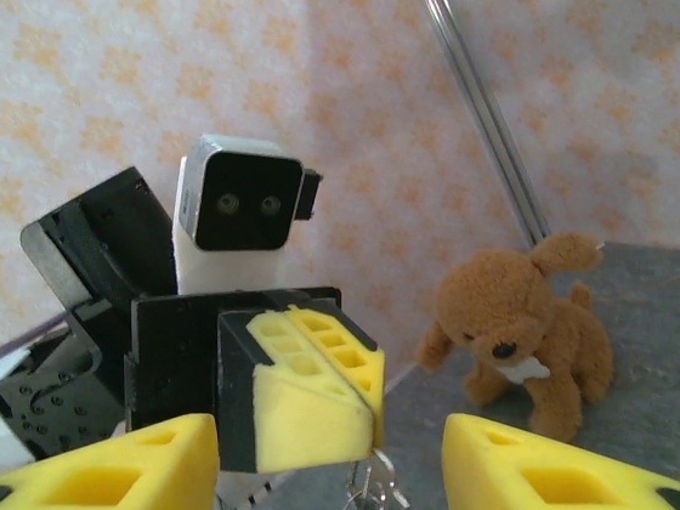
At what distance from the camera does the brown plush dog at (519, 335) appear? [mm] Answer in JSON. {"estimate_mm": 453}
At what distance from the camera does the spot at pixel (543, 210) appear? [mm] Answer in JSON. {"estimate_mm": 885}
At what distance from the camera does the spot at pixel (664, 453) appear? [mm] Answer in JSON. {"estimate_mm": 447}
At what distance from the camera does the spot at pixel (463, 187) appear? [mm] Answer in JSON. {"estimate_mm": 848}
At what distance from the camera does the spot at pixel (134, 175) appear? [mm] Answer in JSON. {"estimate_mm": 246}
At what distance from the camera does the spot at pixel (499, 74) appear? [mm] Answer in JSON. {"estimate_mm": 778}
